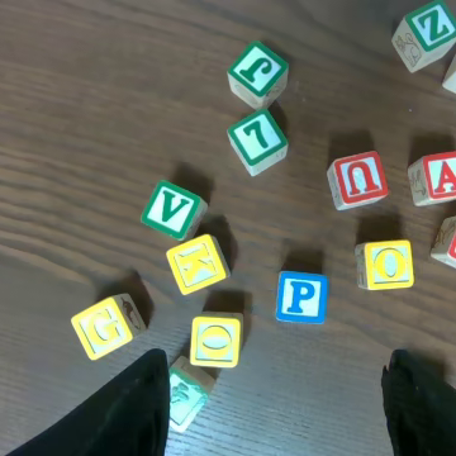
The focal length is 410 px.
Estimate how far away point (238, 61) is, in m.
0.27
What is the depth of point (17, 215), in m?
0.29
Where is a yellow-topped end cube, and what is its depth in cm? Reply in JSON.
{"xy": [215, 327], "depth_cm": 25.4}
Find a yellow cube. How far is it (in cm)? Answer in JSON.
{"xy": [199, 266], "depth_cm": 25.7}
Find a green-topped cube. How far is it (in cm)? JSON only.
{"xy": [259, 139], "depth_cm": 26.4}
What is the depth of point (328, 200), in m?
0.29
